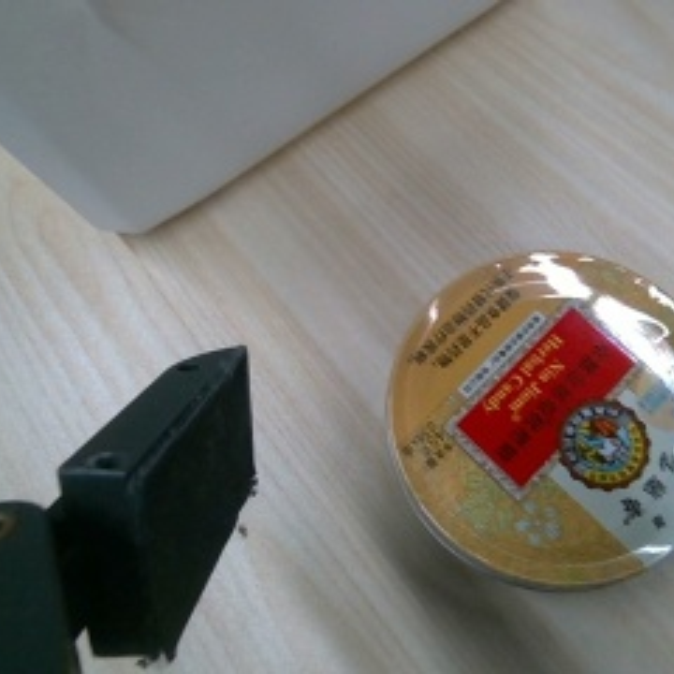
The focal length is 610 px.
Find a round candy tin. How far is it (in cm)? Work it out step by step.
Location: (549, 374)
Endpoints: (549, 254), (549, 585)
Apparent span = 585 - 254 = 331 px
True span: about 6.9 cm
Depth = focal length * true span / apparent span = 610 * 6.9 / 331 = 12.7 cm
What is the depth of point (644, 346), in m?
0.129
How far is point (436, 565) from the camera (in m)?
0.138
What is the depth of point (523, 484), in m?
0.120
